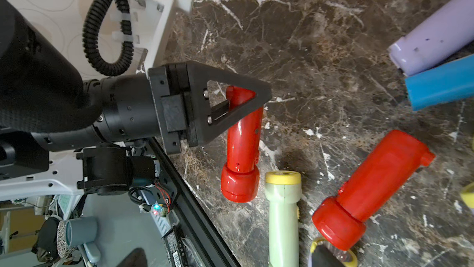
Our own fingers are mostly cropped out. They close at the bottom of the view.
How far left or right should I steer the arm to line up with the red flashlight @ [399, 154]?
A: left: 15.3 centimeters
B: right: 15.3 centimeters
B
